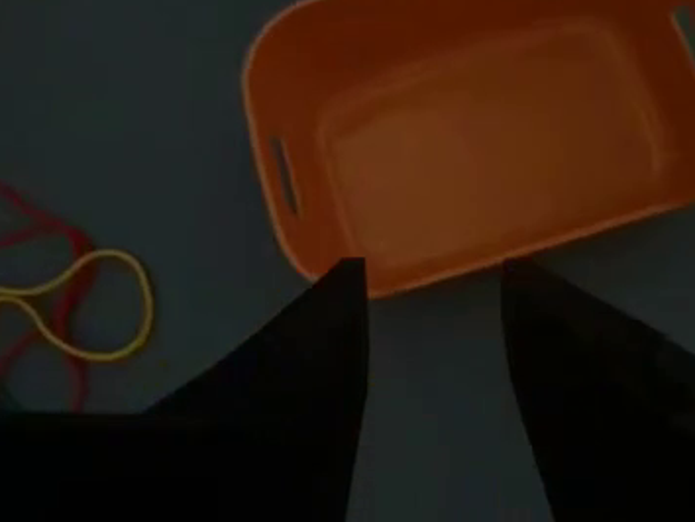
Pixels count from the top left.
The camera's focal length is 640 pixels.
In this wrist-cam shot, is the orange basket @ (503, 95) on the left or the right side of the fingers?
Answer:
right
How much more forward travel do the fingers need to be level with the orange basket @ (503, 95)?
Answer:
6.3 inches
